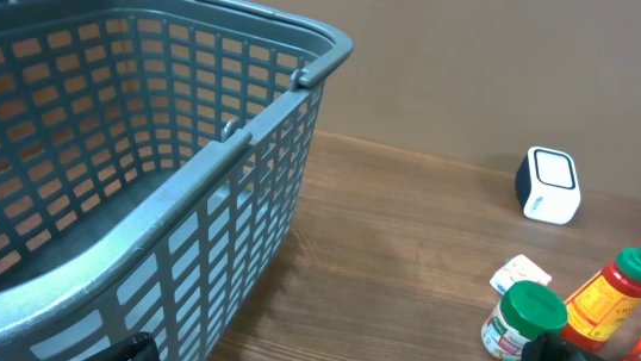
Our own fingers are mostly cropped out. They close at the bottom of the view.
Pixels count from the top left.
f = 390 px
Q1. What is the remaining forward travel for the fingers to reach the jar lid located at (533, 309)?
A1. approximately 26.0 cm

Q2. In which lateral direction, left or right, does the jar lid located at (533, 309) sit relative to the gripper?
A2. right

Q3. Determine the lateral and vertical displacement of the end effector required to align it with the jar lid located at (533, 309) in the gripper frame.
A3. right by 20.1 cm, down by 20.2 cm

